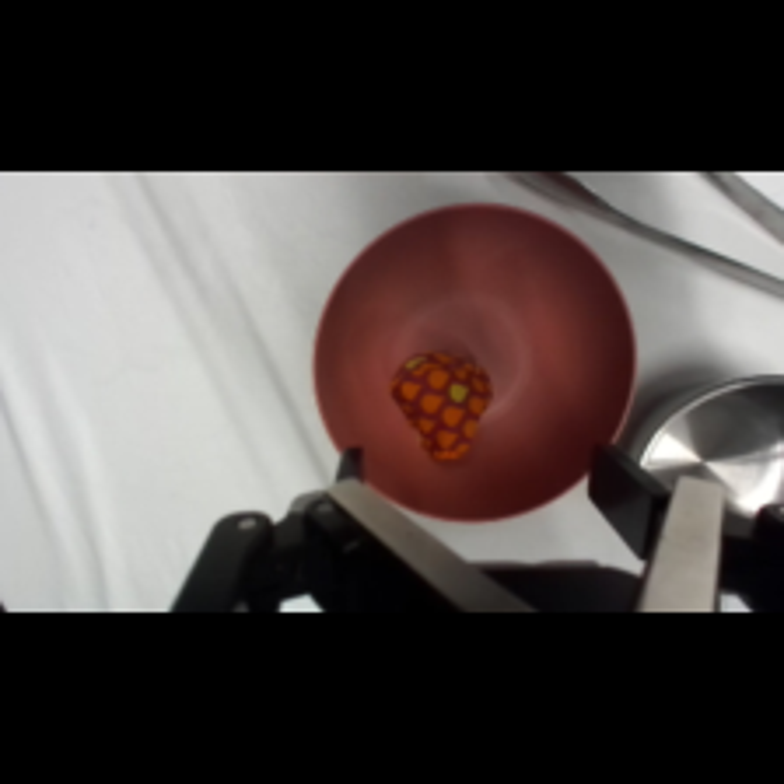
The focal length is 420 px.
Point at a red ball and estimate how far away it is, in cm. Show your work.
Location: (442, 404)
Edge pixels: (421, 356), (470, 437)
Apparent span = √((470 - 421)² + (437 - 356)²) = 95 px
True span ≈ 6.3 cm
Distance = focal length · true span / apparent span = 420 · 6.3 / 95 = 27.9 cm
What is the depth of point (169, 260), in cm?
29.5
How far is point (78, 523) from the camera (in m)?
0.34
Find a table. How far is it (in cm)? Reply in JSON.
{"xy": [159, 351], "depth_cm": 30.8}
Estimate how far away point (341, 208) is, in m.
0.28
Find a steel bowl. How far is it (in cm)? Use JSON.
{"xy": [719, 446], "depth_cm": 27.8}
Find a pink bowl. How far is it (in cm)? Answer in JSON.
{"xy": [474, 358], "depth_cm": 28.5}
